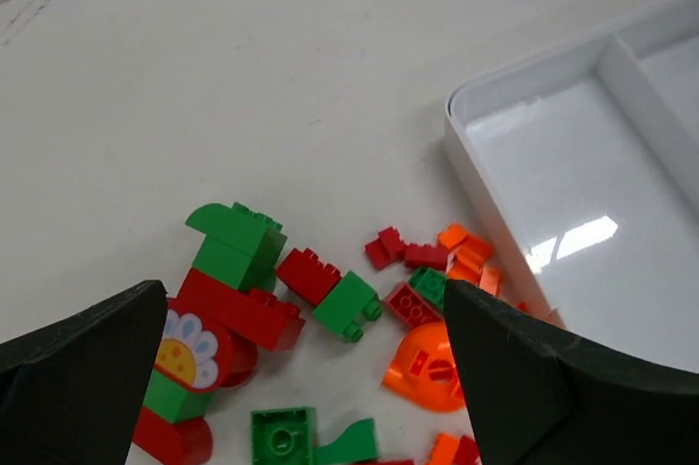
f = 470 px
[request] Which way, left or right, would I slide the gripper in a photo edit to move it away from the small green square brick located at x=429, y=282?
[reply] left
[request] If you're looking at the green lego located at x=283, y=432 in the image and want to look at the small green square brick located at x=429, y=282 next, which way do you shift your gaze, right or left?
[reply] right
